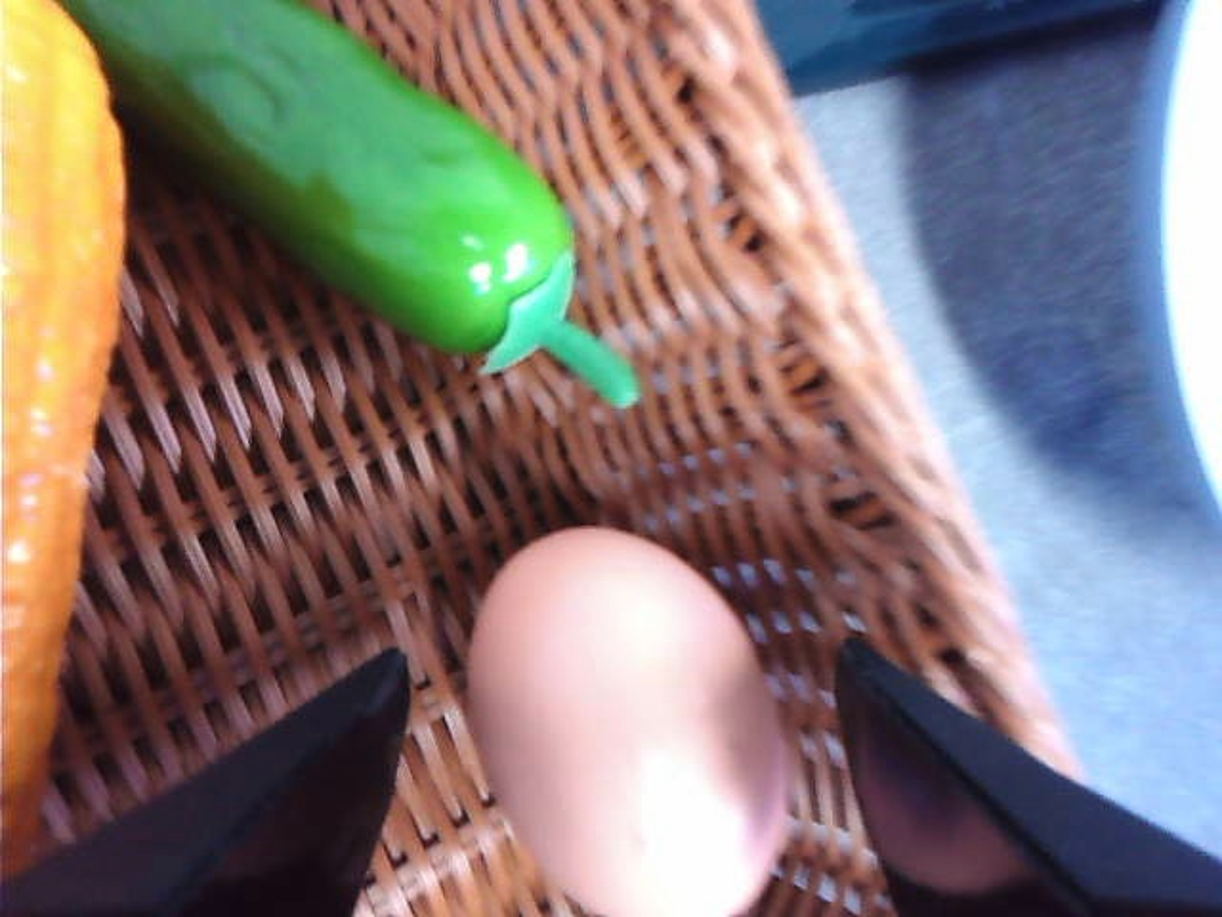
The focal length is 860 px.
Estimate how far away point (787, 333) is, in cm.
12.2
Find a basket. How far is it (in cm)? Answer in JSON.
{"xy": [316, 486], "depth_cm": 14.2}
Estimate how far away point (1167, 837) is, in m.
0.08
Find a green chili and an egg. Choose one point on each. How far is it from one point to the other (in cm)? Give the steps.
Green chili: pixel (413, 211), depth ≈ 11.7 cm
Egg: pixel (625, 717), depth ≈ 11.8 cm
Offset in the image plane ≈ 7.4 cm
Depth offset = 11.8 − 11.7 = 0.1 cm
Total distance = √(offset in the image plane² + depth offset²) = √(7.4² + 0.1²) = 7.4 cm
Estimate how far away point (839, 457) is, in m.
0.12
